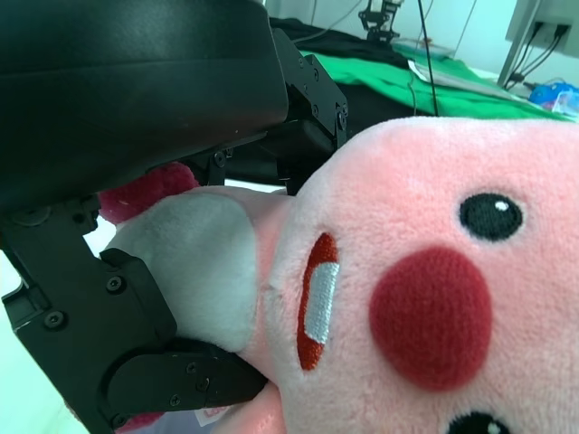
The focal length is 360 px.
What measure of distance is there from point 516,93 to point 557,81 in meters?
0.116

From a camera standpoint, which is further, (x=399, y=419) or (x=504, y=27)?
(x=504, y=27)

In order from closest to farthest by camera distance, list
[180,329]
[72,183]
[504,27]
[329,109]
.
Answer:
[72,183] → [180,329] → [329,109] → [504,27]

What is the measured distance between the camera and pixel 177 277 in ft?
0.302

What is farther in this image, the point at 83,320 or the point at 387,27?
the point at 387,27

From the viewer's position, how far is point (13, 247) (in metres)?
0.066

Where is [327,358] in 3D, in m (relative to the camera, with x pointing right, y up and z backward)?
(0.007, -0.029, -0.074)

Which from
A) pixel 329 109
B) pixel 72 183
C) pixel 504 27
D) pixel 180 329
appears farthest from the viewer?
pixel 504 27

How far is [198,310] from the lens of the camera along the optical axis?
0.302ft

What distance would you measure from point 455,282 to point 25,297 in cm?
8.3

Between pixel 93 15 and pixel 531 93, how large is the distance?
1.380m

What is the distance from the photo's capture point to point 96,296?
0.251 ft

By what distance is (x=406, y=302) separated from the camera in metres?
0.066

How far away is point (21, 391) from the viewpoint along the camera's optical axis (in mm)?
197

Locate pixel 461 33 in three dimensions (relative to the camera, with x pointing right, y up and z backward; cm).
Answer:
(84.3, 93.0, -179.2)

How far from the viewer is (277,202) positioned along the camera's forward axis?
0.102m

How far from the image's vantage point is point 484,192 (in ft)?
0.227

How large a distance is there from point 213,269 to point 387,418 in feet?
0.173

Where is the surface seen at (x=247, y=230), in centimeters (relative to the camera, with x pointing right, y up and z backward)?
(-1.3, -0.4, -9.8)

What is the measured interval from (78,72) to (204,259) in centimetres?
5.3

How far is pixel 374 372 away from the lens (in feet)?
0.225

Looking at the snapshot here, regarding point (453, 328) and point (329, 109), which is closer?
point (453, 328)

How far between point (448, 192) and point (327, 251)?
0.028m
